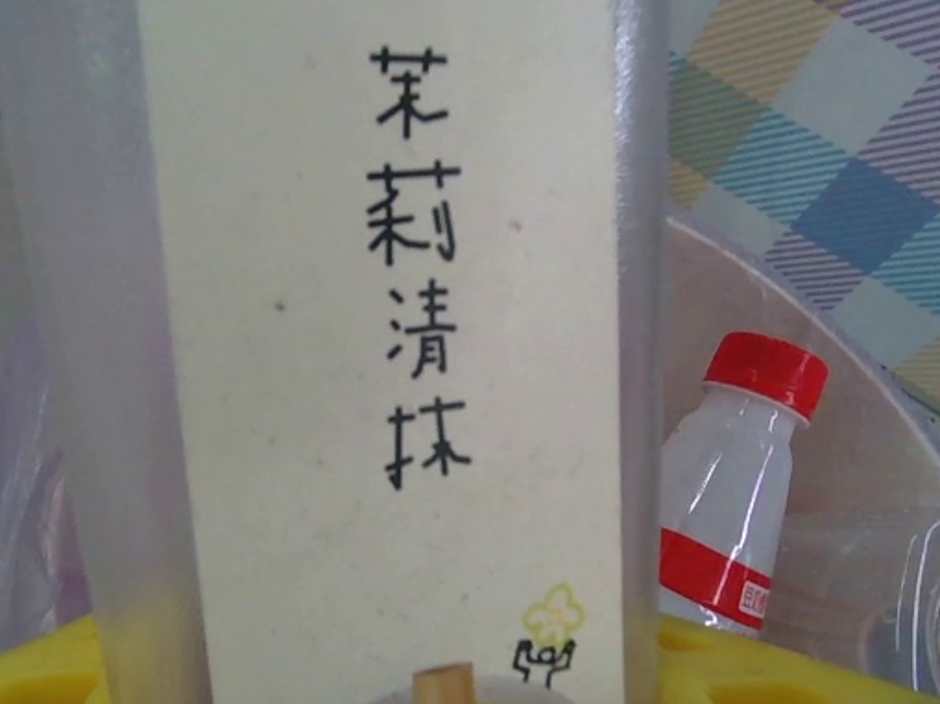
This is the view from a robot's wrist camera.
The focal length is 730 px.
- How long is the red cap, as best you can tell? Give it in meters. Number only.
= 0.030
